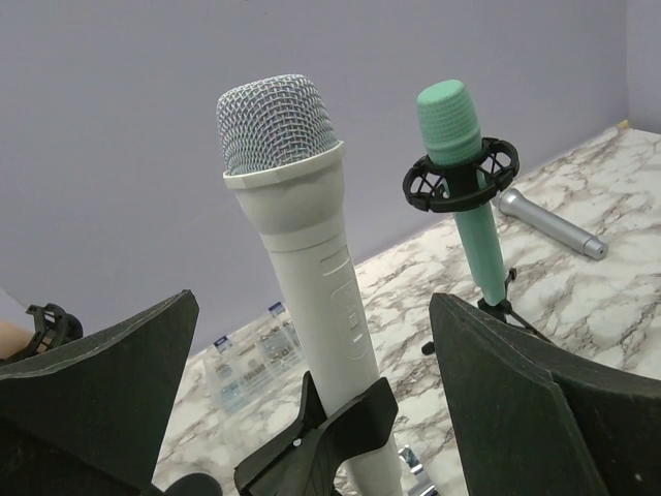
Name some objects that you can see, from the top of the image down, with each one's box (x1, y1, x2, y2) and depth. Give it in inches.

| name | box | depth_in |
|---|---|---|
| white microphone | [217, 74, 403, 496] | 5.6 |
| green microphone | [417, 80, 507, 307] | 11.8 |
| black microphone clip | [403, 137, 520, 213] | 12.7 |
| silver microphone | [495, 188, 608, 260] | 28.3 |
| clear plastic organizer box | [202, 303, 307, 465] | 26.3 |
| black microphone clip | [234, 371, 398, 496] | 6.9 |

